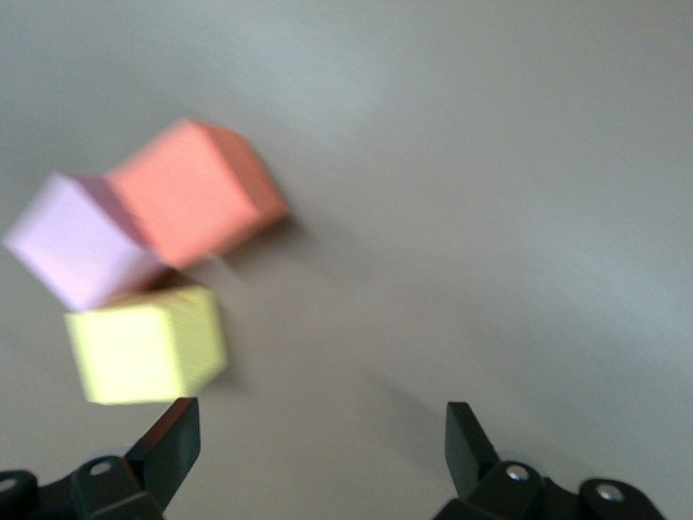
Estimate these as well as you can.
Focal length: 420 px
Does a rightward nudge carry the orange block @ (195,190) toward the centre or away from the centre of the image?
toward the centre
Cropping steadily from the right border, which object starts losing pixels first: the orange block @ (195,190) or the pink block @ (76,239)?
the orange block
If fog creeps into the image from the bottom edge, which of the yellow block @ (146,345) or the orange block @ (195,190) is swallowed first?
the yellow block
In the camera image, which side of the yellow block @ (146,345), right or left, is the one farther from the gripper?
left
